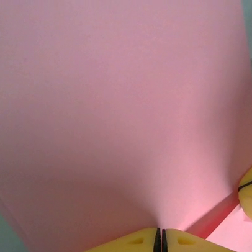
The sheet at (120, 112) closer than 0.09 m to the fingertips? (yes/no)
yes
